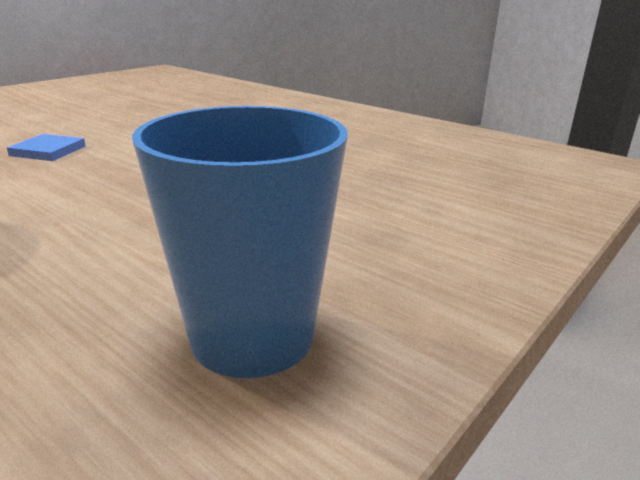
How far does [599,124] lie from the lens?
4.823 feet

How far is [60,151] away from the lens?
1.532 feet

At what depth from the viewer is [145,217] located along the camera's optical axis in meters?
0.362

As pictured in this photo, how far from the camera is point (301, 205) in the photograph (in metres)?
0.186

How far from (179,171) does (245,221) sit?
0.027 m

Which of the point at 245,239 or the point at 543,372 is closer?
the point at 245,239

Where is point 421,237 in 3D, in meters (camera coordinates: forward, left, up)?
(0.343, -0.065, 0.002)

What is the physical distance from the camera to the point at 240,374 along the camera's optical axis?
0.729ft

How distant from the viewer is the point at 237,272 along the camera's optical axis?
19.2 centimetres

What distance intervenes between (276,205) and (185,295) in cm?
5.9

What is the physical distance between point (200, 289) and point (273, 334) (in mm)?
35

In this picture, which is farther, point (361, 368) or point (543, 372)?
point (543, 372)

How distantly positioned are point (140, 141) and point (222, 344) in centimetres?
8.4

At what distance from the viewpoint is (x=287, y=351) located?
0.223 meters

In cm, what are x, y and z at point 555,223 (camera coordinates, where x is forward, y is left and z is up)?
(36.6, -16.2, 1.1)

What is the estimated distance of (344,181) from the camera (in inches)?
16.94

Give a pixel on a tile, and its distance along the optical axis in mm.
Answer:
(46, 147), 468 mm

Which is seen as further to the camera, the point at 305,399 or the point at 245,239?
the point at 305,399
